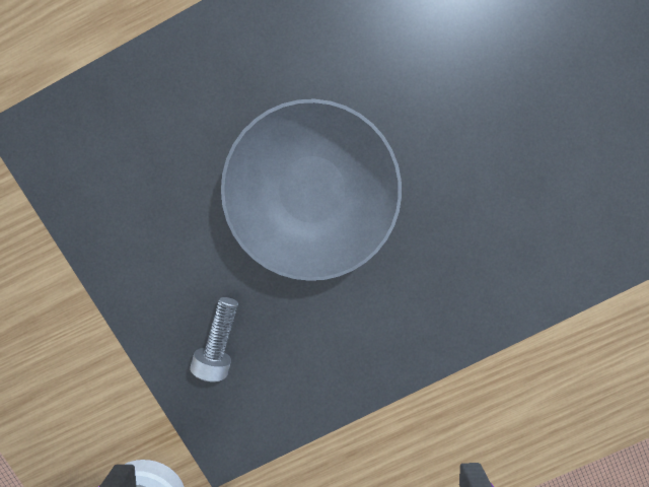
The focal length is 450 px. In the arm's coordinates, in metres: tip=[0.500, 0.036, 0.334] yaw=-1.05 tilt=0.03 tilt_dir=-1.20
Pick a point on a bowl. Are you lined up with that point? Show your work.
Bowl: pixel (311, 190)
Where the gripper would land: (308, 270)
Offset right in the picture: about 0.005 m
Offset up in the picture: about 0.072 m
Picture right, in the arm's axes = (cos(yaw), sin(yaw)) = (cos(-1.05), sin(-1.05)) = (0.498, -0.867)
Picture up, in the arm's axes = (-sin(yaw), cos(yaw)) = (0.867, 0.498)
Move = offset right * picture right + offset up * picture up = 0.005 * (0.498, -0.867) + 0.072 * (0.867, 0.498) = (0.065, 0.032) m
New position = tip + move = (0.500, 0.036) + (0.065, 0.032) = (0.565, 0.068) m
Distance to move = sqrt(0.065^2 + 0.032^2) = 0.072 m
Lined up (within 0.02 m)? 0.072 >= 0.02, so no
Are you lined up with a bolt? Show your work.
Bolt: pixel (214, 355)
Where the gripper would land: (308, 270)
Offset right in the picture: about -0.095 m
Offset up in the picture: about -0.087 m
Picture right, in the arm's axes = (cos(yaw), sin(yaw)) = (cos(-1.05), sin(-1.05)) = (0.498, -0.867)
Picture up, in the arm's axes = (-sin(yaw), cos(yaw)) = (0.867, 0.498)
Move = offset right * picture right + offset up * picture up = -0.095 * (0.498, -0.867) + (-0.087) * (0.867, 0.498) = (-0.123, 0.039) m
New position = tip + move = (0.500, 0.036) + (-0.123, 0.039) = (0.377, 0.075) m
Distance to move = sqrt((-0.123)^2 + 0.039^2) = 0.129 m
Lined up (within 0.02 m)? 0.129 >= 0.02, so no
